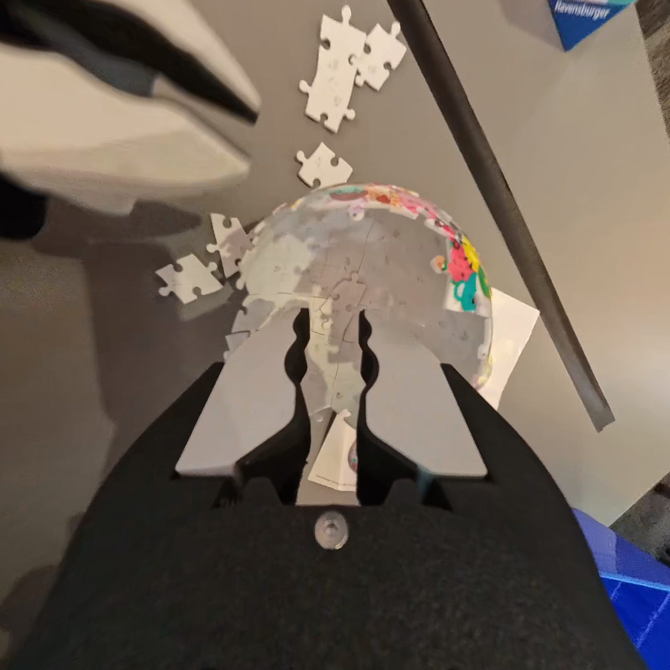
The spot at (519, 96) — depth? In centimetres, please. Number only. 21.3
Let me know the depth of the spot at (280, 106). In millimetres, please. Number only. 180
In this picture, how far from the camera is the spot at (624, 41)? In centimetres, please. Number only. 22.2
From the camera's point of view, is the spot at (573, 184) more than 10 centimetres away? yes
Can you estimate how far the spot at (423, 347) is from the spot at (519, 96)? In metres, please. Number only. 0.241
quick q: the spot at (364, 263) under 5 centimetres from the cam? no
